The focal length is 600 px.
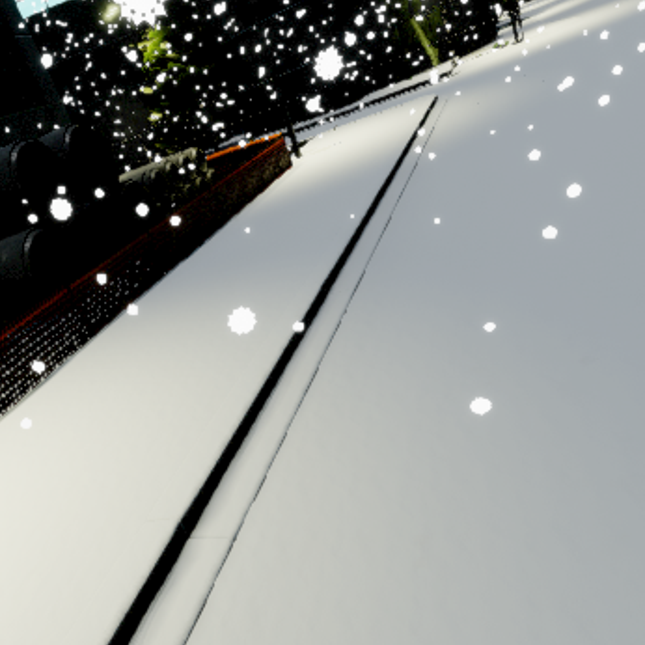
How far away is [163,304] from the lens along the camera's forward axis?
10.8 metres

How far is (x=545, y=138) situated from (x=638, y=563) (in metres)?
11.8

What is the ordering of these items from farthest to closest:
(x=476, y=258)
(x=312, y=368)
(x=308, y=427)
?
(x=476, y=258), (x=312, y=368), (x=308, y=427)

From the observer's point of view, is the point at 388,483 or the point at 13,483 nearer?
the point at 388,483

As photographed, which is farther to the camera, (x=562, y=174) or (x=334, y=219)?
(x=334, y=219)

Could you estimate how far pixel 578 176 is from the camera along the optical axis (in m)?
10.5

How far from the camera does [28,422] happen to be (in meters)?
7.12

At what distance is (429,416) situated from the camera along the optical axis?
5314mm

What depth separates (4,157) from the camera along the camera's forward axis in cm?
1331

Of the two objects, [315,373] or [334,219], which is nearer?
[315,373]

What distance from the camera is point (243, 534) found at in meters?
4.55

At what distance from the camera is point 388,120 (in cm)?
2388

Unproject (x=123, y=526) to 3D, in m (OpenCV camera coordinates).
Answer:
(-1.66, 1.71, 4.66)

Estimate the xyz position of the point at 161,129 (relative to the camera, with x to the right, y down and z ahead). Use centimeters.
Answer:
(-1257, -1454, 4744)

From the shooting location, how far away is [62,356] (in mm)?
9608

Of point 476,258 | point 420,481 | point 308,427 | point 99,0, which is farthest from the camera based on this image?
point 99,0

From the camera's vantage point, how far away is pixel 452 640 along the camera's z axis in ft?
10.5

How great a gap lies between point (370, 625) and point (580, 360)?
10.3ft

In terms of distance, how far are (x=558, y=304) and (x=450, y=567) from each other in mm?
3684

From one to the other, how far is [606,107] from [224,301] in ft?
32.2

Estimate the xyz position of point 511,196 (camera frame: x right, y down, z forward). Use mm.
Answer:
(3053, -1983, 10672)

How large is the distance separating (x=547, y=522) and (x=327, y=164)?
16.6 meters

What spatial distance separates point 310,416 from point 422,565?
2424mm
